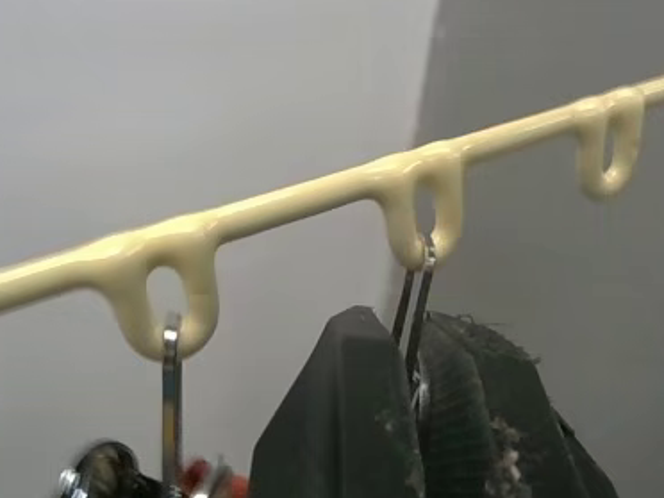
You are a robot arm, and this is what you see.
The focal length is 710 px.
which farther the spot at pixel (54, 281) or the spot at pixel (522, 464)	spot at pixel (54, 281)
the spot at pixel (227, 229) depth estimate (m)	0.089
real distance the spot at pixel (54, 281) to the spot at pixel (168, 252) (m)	0.023
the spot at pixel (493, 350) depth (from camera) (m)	0.081
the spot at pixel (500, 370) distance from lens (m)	0.077
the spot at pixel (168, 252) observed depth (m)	0.085
